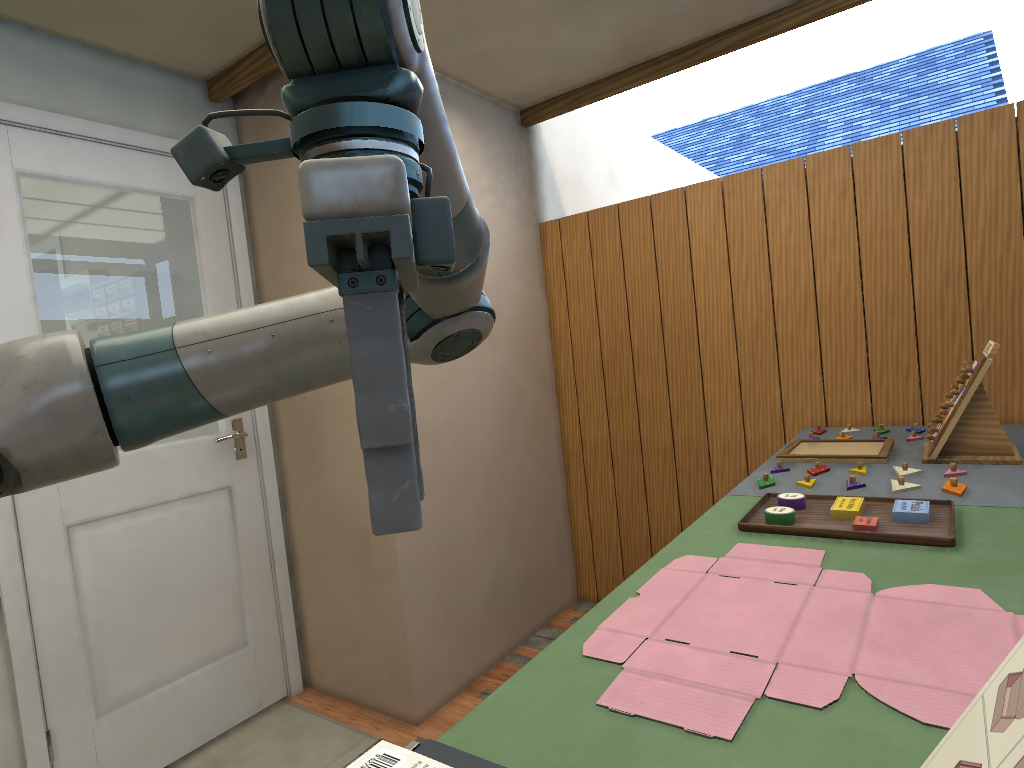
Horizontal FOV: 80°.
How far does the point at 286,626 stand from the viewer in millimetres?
2331

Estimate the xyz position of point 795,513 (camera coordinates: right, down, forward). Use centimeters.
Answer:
(54.1, 24.7, 117.0)

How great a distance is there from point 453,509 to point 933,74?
61.421 feet

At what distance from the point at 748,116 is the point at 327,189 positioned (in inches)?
828.68

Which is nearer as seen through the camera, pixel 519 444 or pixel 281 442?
pixel 281 442

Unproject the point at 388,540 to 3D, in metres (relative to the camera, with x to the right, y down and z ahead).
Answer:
(-0.411, 0.521, 2.041)

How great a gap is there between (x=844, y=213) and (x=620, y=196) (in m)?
1.646

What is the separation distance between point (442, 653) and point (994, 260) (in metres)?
2.225

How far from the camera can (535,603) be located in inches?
104.55

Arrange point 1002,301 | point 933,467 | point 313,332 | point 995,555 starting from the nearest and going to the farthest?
point 313,332
point 995,555
point 933,467
point 1002,301

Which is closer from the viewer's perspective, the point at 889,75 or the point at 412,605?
the point at 412,605

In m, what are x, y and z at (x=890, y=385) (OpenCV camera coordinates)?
(1.306, 0.005, 2.116)

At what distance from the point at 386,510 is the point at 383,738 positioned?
6.762 feet

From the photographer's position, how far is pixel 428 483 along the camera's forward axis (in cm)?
216.5

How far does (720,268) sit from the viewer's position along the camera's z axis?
2406mm

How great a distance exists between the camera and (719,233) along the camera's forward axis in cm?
239.5

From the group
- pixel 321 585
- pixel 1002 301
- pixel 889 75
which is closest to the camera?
pixel 1002 301

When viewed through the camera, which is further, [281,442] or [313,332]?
[281,442]

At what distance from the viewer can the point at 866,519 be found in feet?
3.615

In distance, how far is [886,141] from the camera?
205.3 cm

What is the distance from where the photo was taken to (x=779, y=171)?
2.250 meters

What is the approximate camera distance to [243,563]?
2.223m

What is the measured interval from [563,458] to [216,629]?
1.573 m
